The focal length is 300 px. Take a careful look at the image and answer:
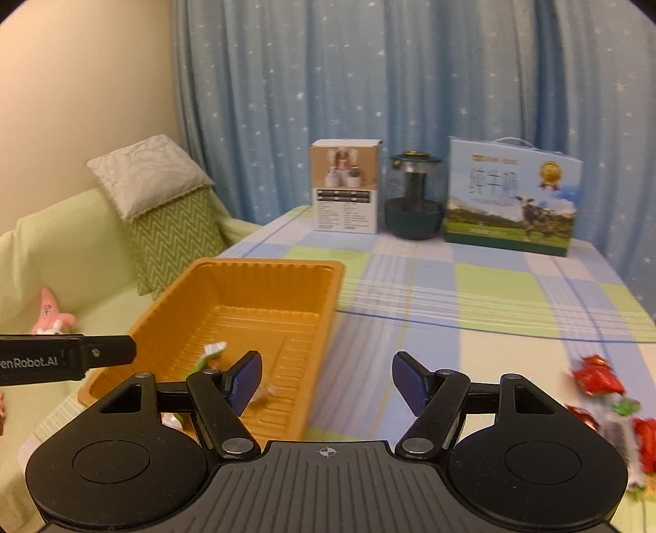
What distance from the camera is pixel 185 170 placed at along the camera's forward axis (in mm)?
1095

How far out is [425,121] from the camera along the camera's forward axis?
736 millimetres

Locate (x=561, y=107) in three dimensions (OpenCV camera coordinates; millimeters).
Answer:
(569, -427, 483)

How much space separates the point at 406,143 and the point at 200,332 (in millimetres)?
740

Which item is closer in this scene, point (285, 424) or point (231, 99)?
point (285, 424)

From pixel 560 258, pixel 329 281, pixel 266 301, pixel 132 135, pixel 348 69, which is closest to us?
pixel 329 281

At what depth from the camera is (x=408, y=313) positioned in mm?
386

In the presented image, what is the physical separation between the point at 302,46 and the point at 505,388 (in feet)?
3.66

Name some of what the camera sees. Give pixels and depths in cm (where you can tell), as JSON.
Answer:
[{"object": "pink plush toy", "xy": [51, 316]}, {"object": "dark jar", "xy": [413, 205], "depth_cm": 55.7}, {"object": "white box", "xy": [346, 191], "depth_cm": 58.6}, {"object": "packet", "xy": [212, 355], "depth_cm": 29.9}, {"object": "milk carton case", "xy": [513, 196], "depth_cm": 47.8}]

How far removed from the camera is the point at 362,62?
73.9 cm

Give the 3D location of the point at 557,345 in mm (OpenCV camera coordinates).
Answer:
(288, 76, 298)

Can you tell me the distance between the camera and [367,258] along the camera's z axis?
0.52m

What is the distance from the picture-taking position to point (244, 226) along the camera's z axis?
1.24 meters

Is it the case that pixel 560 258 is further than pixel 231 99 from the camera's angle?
No

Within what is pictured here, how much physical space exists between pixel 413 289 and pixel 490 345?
0.14 meters

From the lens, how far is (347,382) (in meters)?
0.30

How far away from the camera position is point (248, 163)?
1211mm

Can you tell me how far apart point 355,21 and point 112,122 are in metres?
1.14
